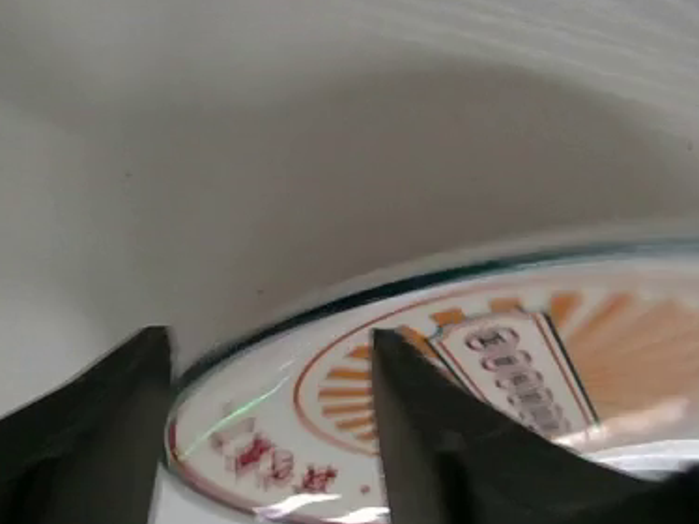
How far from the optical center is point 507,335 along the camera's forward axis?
0.181 meters

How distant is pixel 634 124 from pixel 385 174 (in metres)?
0.058

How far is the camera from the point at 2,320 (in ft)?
0.640

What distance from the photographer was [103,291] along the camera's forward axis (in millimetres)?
192

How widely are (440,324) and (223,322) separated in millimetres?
63

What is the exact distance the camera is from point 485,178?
0.592 feet

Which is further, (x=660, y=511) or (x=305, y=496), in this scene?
(x=305, y=496)

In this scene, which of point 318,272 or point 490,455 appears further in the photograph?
point 318,272

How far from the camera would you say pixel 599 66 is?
0.165 m

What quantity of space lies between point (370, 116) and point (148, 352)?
7.5cm

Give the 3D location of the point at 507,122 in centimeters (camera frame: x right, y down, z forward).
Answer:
(3.6, -3.2, 17.1)

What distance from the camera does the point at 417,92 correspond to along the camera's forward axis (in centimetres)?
16.5

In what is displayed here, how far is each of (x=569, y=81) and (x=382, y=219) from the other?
0.177 feet

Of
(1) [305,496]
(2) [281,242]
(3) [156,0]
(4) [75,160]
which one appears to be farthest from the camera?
(1) [305,496]

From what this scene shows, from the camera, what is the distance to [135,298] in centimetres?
19.5

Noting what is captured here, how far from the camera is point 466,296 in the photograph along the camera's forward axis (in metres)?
0.170

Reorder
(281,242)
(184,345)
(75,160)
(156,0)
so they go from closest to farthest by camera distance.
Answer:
(156,0) < (75,160) < (281,242) < (184,345)

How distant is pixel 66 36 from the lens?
0.147m

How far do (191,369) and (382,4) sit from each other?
113mm

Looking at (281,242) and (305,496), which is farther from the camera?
(305,496)

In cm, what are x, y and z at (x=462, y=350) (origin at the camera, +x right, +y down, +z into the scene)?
(2.8, 2.2, 18.4)

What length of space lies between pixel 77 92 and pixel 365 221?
0.075 metres

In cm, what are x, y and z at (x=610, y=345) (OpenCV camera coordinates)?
(6.4, 2.1, 18.6)
